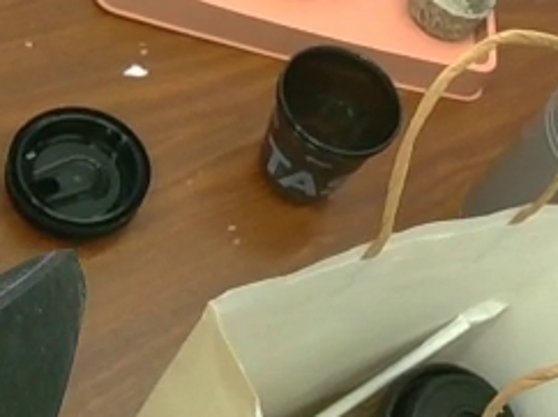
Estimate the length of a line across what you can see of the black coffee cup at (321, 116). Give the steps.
Physical span ~ 10.5 cm
Edges: (264, 164), (380, 68)
Apparent span = sqrt((380 - 264)**2 + (164 - 68)**2) = 151 px
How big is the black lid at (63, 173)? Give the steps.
Physical span ~ 8.8 cm
Edges: (5, 173), (148, 173)
Apparent span = 148 - 5 = 143 px
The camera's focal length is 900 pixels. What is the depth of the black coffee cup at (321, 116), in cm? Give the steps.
Depth = focal length * physical span / apparent span = 900 * 10.5 / 151 = 62.6 cm
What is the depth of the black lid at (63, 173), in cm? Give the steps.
Depth = focal length * physical span / apparent span = 900 * 8.8 / 143 = 55.4 cm
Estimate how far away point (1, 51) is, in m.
0.639
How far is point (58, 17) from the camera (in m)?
0.675
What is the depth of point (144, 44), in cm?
69.2
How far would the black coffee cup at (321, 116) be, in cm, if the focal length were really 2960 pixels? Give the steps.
Depth = focal length * physical span / apparent span = 2960 * 10.5 / 151 = 205.8 cm
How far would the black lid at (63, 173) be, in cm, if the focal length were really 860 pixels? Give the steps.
Depth = focal length * physical span / apparent span = 860 * 8.8 / 143 = 52.9 cm
